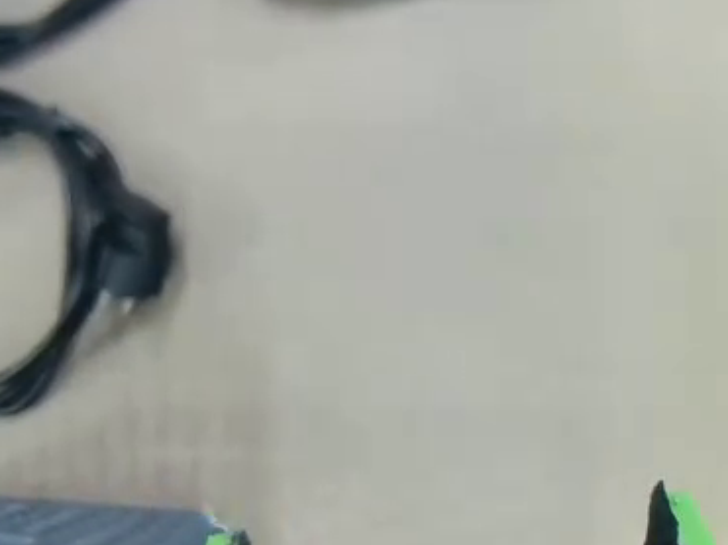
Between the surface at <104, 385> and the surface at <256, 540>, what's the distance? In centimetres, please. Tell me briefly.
distance from the surface at <104, 385> to the surface at <256, 540> is roughly 10.1 cm
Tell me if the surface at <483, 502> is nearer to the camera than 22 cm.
No.
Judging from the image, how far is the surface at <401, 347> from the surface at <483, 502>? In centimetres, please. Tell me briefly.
Straight-line distance, the surface at <401, 347> to the surface at <483, 502>: 7.8 cm.
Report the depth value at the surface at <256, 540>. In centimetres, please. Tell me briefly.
The depth of the surface at <256, 540> is 30.8 cm.
